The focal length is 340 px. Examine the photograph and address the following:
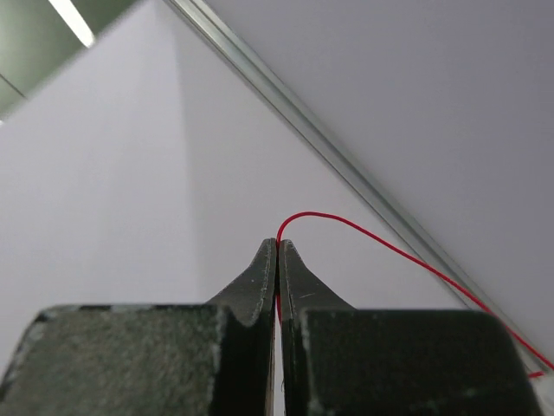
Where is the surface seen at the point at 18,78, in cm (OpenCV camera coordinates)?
(-150.4, -75.5, 191.9)

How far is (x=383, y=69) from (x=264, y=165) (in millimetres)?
214

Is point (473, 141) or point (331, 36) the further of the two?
point (331, 36)

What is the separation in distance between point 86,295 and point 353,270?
37.0cm

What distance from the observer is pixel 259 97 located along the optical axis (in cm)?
49.8

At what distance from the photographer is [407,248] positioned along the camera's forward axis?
51.7cm

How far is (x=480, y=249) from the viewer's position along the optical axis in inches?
16.79

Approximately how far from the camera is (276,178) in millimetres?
495

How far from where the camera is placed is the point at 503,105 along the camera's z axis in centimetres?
27.7

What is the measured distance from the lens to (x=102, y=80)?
0.46 metres

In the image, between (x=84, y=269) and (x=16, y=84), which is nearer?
(x=84, y=269)

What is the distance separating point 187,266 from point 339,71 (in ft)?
1.04

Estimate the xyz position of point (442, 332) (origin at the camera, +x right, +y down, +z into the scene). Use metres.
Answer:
(0.016, 0.012, 0.032)

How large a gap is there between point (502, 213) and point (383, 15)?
240 millimetres

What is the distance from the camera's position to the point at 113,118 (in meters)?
0.46

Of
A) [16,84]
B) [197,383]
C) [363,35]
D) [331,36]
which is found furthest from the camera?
[16,84]

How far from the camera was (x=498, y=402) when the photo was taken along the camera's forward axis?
28 millimetres

